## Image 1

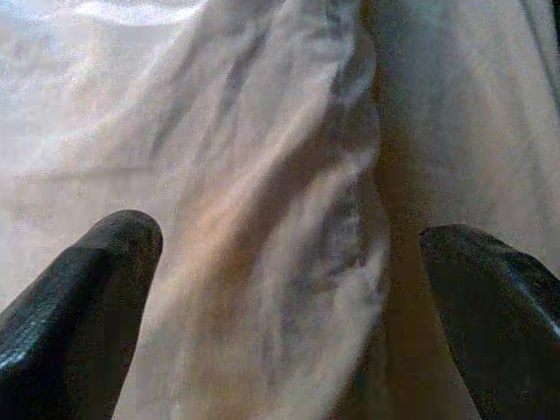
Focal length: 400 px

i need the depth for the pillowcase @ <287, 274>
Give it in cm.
The depth is 13.4 centimetres.
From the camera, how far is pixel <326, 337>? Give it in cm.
Maybe 12.6 centimetres.
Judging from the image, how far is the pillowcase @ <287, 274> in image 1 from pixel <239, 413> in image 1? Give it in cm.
Best guess: 4.5 centimetres.
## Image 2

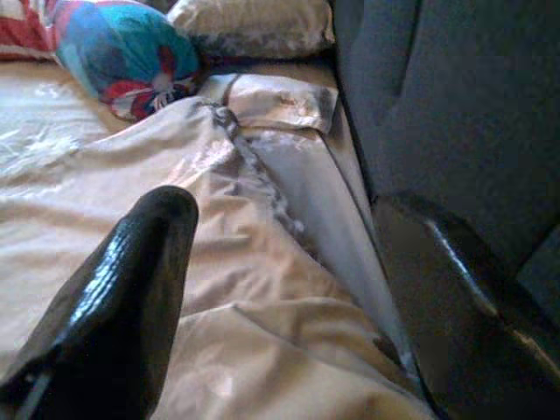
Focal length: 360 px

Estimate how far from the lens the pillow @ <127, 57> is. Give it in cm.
Approximately 60.1 centimetres.
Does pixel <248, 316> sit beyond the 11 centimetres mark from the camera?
Yes
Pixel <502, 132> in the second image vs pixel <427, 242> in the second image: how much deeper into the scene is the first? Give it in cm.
12.5 centimetres farther.
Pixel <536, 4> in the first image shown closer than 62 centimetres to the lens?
Yes
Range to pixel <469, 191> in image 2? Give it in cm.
Close to 23.6 centimetres.
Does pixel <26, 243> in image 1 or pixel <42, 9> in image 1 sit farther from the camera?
It's pixel <42, 9> in image 1.
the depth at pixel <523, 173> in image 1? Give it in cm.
That's 28.3 centimetres.
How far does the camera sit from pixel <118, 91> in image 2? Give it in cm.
Depth: 63.6 centimetres.
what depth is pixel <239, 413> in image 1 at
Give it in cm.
It's roughly 11.9 centimetres from the lens.
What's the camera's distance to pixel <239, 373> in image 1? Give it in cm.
That's 12.3 centimetres.
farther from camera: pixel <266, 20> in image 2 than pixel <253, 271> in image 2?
Yes
